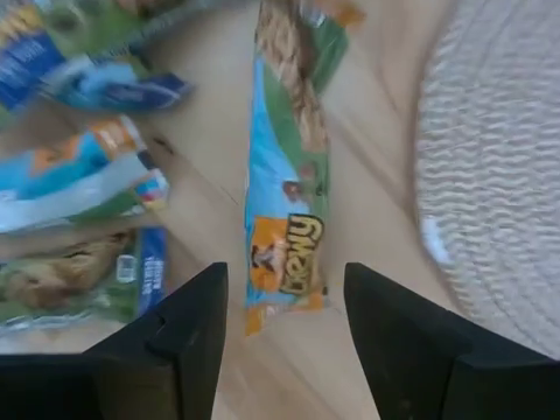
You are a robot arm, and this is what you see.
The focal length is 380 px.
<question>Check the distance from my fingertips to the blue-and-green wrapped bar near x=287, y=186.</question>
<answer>My estimate: 3.4 cm.</answer>
